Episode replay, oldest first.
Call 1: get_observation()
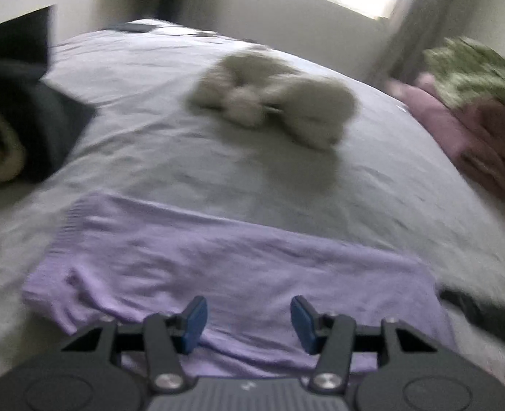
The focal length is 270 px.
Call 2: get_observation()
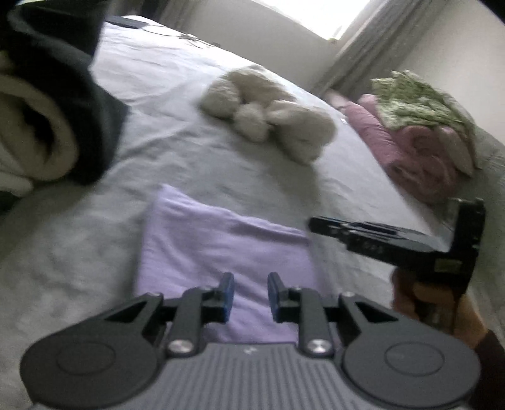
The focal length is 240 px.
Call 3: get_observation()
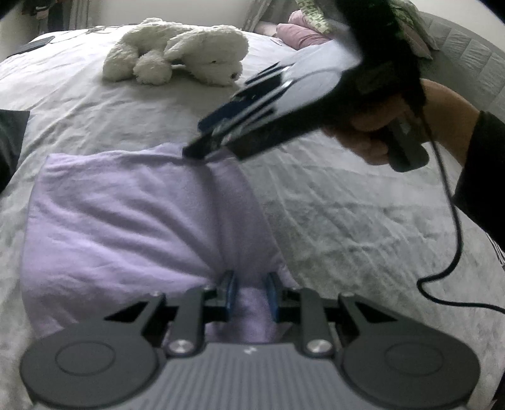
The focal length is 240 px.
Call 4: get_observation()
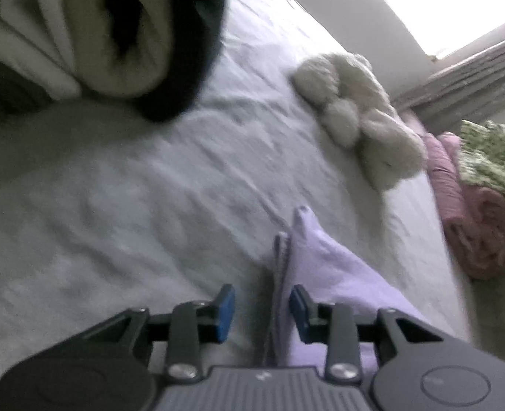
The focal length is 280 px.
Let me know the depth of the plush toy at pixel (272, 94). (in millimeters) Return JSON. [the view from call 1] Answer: {"estimate_mm": 378}
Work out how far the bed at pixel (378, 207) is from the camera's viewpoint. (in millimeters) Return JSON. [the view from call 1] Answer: {"estimate_mm": 350}
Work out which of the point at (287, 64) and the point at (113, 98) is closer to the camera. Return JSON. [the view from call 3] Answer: {"estimate": "point at (287, 64)"}
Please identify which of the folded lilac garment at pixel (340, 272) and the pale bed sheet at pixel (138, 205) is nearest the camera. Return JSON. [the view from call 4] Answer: {"estimate": "pale bed sheet"}
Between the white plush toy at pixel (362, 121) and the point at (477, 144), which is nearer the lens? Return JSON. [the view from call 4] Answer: {"estimate": "white plush toy at pixel (362, 121)"}
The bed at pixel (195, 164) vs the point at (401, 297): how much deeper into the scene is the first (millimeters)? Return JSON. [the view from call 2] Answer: {"estimate_mm": 81}
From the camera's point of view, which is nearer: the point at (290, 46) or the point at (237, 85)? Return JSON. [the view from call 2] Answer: {"estimate": "point at (237, 85)"}
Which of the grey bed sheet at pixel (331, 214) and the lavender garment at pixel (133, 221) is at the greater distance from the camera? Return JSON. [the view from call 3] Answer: {"estimate": "grey bed sheet"}
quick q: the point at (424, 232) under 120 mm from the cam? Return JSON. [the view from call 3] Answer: {"estimate": false}
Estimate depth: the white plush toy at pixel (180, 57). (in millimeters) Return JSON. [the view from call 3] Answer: {"estimate_mm": 311}
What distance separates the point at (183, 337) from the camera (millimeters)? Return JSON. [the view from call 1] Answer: {"estimate_mm": 87}
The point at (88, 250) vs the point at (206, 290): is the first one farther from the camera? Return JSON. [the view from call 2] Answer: {"estimate": true}
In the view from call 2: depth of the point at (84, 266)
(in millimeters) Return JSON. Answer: {"estimate_mm": 145}
